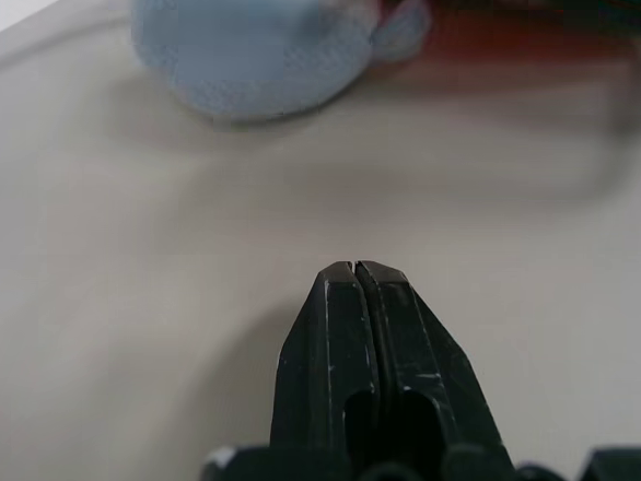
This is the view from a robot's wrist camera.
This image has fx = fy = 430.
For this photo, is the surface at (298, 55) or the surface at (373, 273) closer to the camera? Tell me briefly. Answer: The closer one is the surface at (373, 273).
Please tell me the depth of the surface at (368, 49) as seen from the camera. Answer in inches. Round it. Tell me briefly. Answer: I'd estimate 6 inches.
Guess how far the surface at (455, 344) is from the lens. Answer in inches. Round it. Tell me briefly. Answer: About 3 inches.
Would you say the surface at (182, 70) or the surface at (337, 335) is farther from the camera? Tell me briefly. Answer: The surface at (182, 70) is the more distant one.
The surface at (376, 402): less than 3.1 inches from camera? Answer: yes
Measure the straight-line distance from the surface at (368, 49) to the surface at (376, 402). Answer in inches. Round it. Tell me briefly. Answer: Roughly 5 inches.
